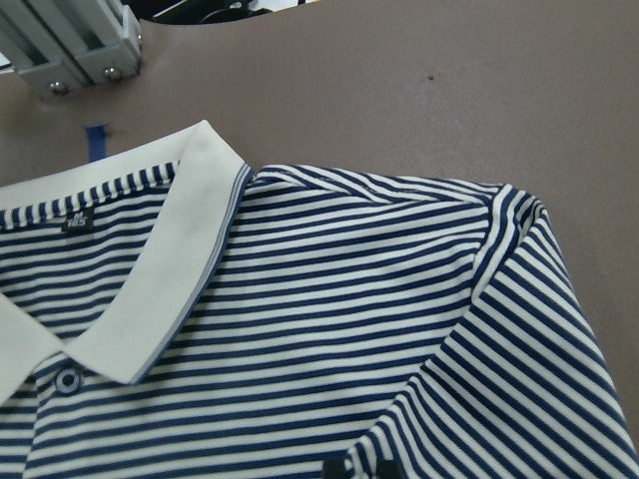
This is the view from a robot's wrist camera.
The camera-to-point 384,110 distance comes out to 24.2 cm.
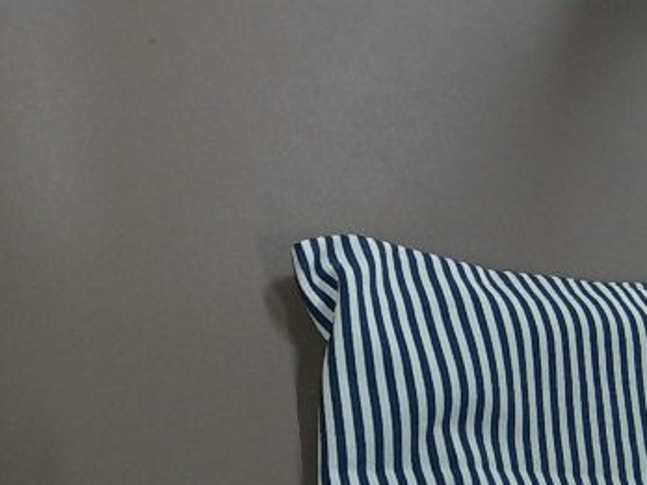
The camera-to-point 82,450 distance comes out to 26.6 cm.
